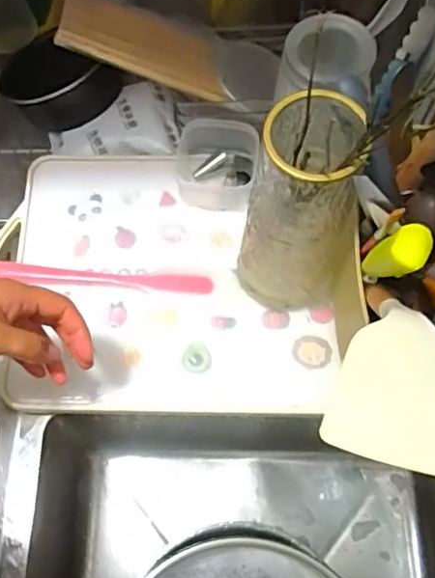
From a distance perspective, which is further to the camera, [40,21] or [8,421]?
[40,21]

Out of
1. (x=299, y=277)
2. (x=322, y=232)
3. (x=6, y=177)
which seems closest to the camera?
(x=322, y=232)

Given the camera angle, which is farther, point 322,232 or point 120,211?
point 120,211

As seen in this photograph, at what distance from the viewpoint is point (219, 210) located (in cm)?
57.6

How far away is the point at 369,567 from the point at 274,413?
0.300m

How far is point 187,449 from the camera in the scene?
2.252 ft

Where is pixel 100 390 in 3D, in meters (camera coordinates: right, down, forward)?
(-0.108, 0.093, 0.504)

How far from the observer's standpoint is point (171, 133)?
0.628 metres

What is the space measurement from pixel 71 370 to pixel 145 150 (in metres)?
0.250

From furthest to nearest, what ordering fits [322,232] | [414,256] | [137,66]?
[137,66], [322,232], [414,256]

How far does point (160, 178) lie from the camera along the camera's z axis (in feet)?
1.933

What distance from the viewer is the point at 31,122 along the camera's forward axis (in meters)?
0.660

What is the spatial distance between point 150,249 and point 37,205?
0.129 metres

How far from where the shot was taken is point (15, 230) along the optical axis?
1.908ft

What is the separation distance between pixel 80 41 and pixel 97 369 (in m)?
0.303

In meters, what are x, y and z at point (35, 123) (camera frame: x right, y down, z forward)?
(-0.214, -0.193, 0.661)

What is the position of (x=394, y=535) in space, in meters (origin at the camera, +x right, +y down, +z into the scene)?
(0.211, 0.293, 0.660)

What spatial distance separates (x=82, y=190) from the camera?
58.5 cm

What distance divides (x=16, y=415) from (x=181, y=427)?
0.209 meters

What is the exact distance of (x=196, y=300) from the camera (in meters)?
0.533

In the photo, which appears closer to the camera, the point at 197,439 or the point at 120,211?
the point at 120,211

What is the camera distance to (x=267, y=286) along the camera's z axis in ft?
1.637

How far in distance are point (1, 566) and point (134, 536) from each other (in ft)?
0.765
